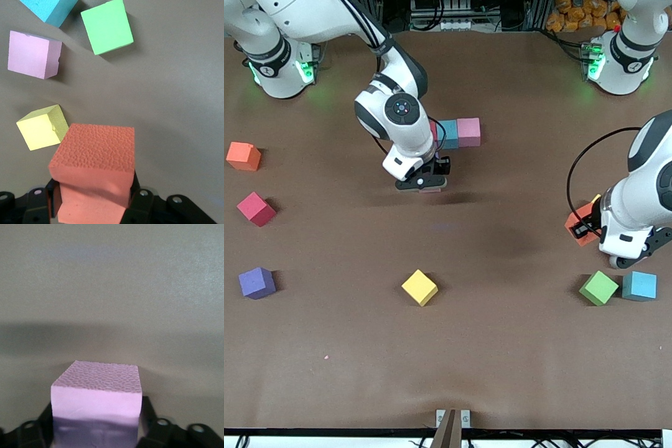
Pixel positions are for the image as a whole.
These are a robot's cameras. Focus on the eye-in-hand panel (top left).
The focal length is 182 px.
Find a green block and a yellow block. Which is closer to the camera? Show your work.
Green block: pixel (106, 27), depth ≈ 25.3 cm
Yellow block: pixel (43, 127), depth ≈ 31.6 cm
Depths: 25.3 < 31.6
Closer to the camera: green block
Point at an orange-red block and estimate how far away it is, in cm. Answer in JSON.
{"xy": [94, 163], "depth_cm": 11.8}
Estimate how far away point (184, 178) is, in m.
0.394
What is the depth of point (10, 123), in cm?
38.5
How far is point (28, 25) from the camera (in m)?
0.317
